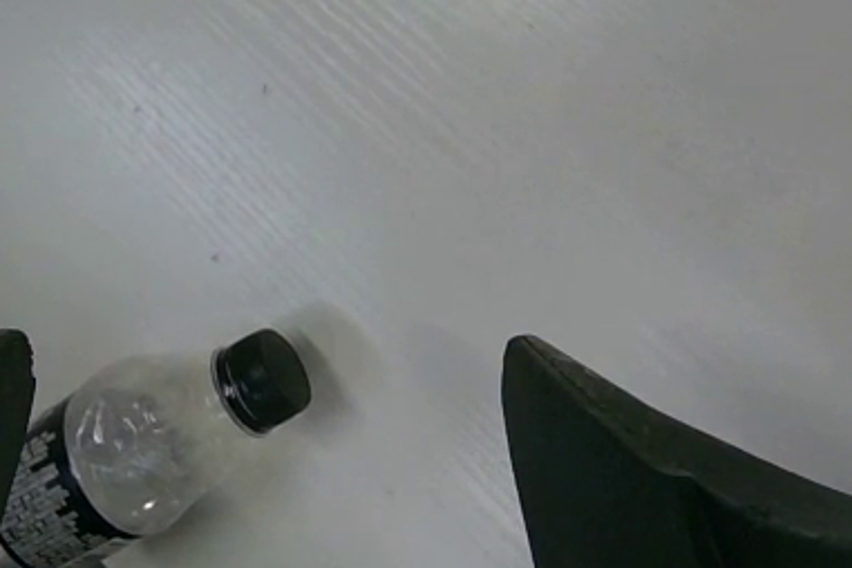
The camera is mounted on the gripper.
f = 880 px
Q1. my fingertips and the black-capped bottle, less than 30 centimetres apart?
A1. yep

